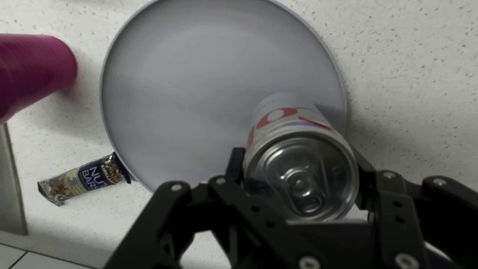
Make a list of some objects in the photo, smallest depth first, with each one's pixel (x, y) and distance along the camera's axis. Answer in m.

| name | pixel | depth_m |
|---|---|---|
| magenta plastic cup | [33, 67] | 0.245 |
| gray round plate | [182, 82] | 0.292 |
| nut bar | [107, 170] | 0.340 |

